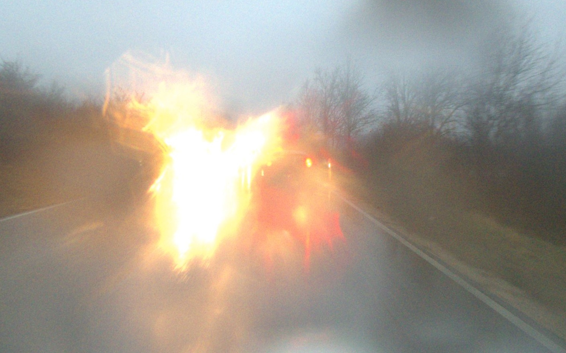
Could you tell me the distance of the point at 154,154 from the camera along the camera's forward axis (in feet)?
103

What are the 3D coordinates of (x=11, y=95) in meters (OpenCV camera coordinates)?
(-11.52, -3.29, 27.57)

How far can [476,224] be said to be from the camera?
46.5ft

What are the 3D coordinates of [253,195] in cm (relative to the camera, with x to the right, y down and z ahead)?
(-84, 50, 1820)

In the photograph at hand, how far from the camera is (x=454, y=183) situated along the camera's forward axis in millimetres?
22104

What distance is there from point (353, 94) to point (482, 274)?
1669 inches

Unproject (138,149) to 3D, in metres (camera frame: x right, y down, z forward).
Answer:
(-6.97, -1.23, 31.33)

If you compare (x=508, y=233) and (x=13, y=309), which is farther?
(x=508, y=233)

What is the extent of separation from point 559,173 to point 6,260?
35.4ft

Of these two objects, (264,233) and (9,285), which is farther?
(264,233)

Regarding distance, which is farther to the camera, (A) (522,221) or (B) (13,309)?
(A) (522,221)

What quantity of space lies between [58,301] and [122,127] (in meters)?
39.3

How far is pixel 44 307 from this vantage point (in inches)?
249

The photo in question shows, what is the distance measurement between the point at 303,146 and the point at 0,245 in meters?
9.45

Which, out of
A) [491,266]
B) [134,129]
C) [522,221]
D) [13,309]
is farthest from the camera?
[134,129]

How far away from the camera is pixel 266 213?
18.0 meters

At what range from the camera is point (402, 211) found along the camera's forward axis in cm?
1641

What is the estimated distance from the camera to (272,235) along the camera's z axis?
18103mm

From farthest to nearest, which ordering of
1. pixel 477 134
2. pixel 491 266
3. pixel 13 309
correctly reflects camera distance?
pixel 477 134 > pixel 491 266 > pixel 13 309

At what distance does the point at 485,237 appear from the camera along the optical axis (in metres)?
12.2

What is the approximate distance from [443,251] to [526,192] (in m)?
5.55

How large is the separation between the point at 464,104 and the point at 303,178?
5742 millimetres

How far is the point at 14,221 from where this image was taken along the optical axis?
13127 millimetres
